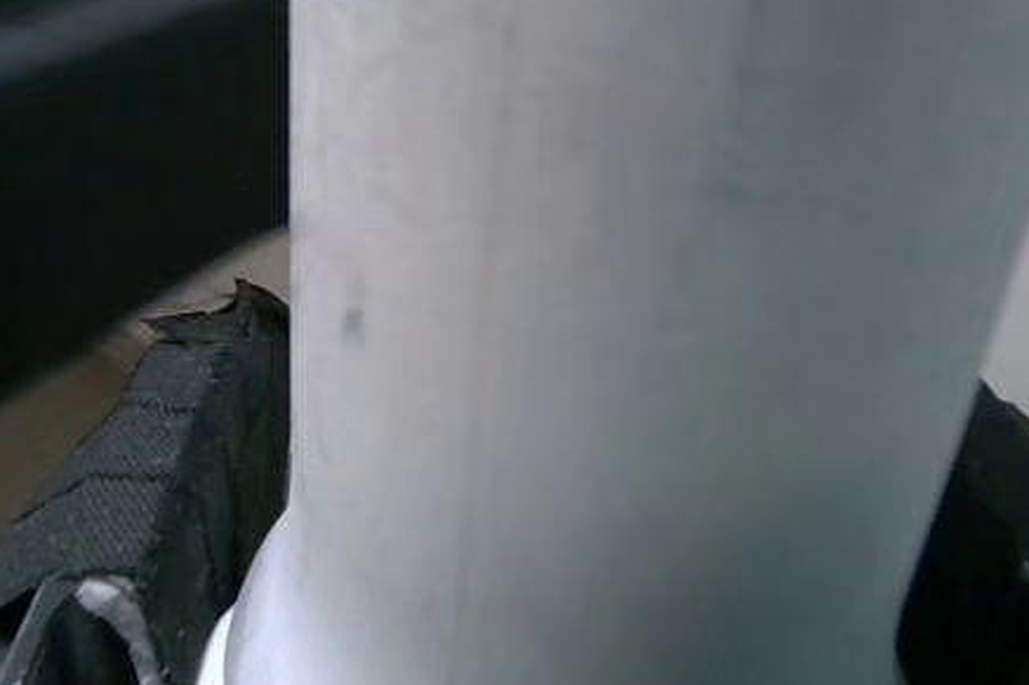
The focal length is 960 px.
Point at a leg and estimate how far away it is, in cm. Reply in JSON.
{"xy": [679, 182], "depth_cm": 4.8}
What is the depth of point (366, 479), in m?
0.056
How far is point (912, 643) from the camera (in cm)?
6.7
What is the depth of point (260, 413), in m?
0.079
